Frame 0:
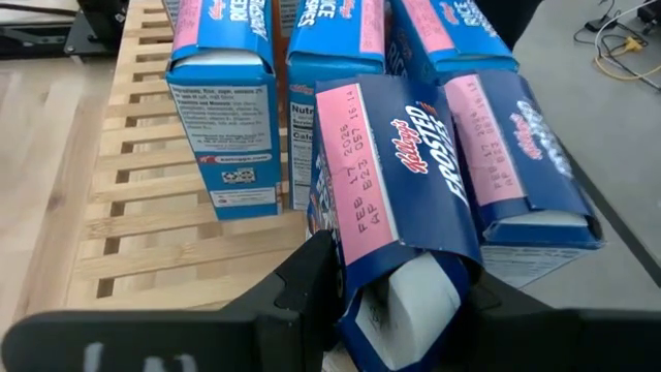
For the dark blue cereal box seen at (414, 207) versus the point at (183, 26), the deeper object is the point at (183, 26).
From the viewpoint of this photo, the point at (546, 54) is 2.054 m away.
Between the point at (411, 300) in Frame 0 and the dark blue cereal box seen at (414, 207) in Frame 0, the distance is 0.021 m.
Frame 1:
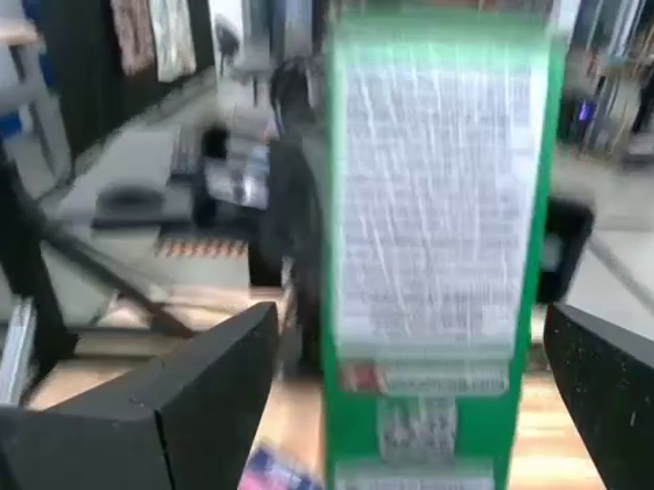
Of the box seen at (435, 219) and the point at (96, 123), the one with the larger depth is the point at (96, 123).
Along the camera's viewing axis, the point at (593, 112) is 3.819 m out.
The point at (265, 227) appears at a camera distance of 0.196 m.
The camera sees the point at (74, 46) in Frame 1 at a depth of 3.197 m.
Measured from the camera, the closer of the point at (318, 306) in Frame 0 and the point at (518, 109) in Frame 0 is the point at (318, 306) in Frame 0.
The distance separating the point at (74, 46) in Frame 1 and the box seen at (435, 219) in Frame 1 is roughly 3.821 m.
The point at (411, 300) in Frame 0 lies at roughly 0.069 m from the camera.
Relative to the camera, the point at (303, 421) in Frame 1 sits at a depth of 0.559 m.
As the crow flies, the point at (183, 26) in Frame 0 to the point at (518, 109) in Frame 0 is 0.127 m.
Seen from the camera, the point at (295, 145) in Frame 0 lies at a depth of 0.169 m.
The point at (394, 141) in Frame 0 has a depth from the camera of 0.088 m.
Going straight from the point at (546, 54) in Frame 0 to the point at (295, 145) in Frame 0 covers 2.452 m.
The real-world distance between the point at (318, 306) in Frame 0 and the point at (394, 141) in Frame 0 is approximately 0.045 m.
